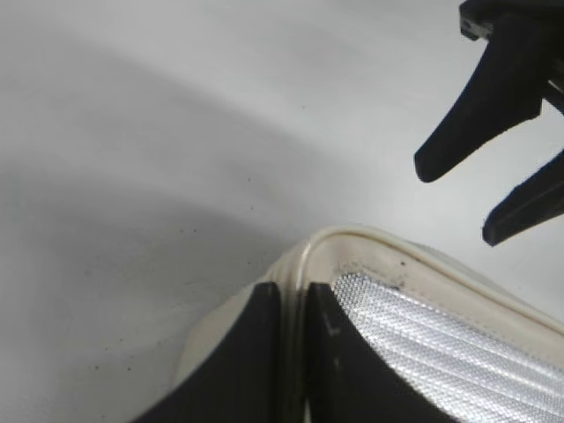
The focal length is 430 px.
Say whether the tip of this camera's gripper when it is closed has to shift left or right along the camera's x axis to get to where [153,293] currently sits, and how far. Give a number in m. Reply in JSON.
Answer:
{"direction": "left", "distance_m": 0.070}

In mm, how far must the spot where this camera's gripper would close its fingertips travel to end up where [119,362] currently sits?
134

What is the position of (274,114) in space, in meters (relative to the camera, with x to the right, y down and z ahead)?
(-0.005, -0.057, 0.298)

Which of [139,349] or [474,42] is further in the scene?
[474,42]

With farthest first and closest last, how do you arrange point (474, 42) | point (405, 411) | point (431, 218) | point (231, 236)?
point (474, 42) → point (431, 218) → point (231, 236) → point (405, 411)

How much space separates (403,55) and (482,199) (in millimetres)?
134

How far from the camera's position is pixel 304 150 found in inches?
11.64

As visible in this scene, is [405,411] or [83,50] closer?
[405,411]

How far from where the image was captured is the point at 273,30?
32.5 cm

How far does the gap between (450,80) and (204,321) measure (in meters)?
0.28

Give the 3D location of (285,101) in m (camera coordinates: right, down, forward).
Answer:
(0.003, -0.067, 0.305)

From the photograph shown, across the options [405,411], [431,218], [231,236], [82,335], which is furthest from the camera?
[431,218]

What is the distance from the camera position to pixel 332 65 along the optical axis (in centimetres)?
33.2

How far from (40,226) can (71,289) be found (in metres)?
0.04

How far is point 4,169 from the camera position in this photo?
9.05 inches

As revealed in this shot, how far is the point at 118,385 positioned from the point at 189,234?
0.272 ft

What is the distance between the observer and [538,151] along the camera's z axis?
373mm

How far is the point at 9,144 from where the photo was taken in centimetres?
23.5

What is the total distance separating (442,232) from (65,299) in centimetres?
24.1

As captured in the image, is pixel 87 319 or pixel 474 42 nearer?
pixel 87 319

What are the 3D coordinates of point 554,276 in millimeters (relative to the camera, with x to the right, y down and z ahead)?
(204, 59, 327)

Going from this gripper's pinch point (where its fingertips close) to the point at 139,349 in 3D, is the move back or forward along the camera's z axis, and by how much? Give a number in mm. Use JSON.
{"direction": "forward", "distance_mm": 99}

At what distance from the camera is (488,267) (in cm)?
31.0

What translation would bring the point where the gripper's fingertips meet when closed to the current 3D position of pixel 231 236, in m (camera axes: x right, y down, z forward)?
(-0.032, -0.008, 0.136)

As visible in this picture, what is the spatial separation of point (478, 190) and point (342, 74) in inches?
5.38

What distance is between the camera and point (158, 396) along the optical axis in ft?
0.70

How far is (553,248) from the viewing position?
13.27 inches
